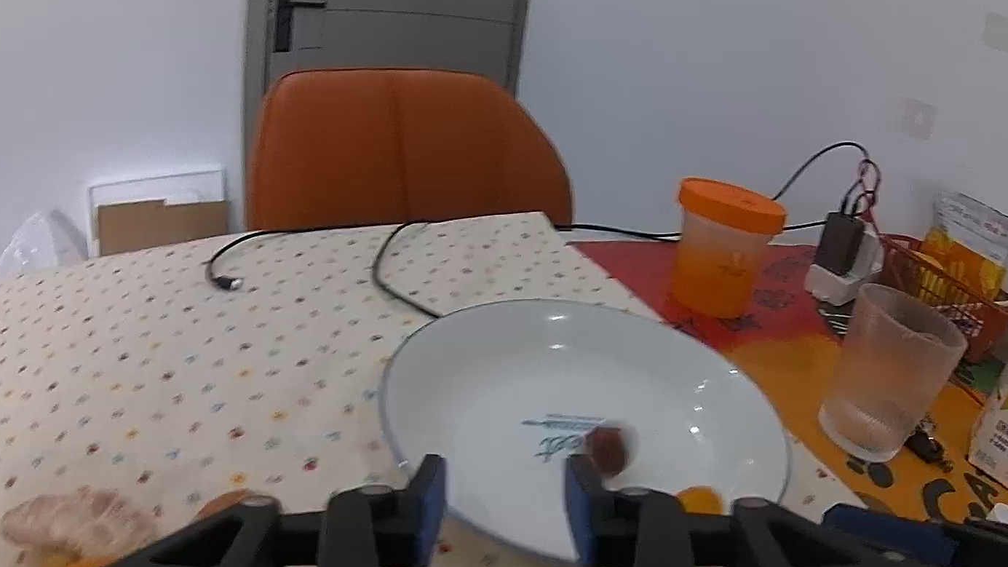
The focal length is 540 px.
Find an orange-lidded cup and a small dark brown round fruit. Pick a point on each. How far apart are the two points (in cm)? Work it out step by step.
Orange-lidded cup: pixel (729, 222), depth ≈ 41.4 cm
Small dark brown round fruit: pixel (608, 442), depth ≈ 26.0 cm
Offset across the image ≈ 19.8 cm
Depth offset = 41.4 - 26.0 = 15.4 cm
Distance = √(offset across the image² + depth offset²) = √(19.8² + 15.4²) = 25.1 cm
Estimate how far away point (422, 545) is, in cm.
9.8
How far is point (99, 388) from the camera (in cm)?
26.5
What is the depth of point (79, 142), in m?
1.167
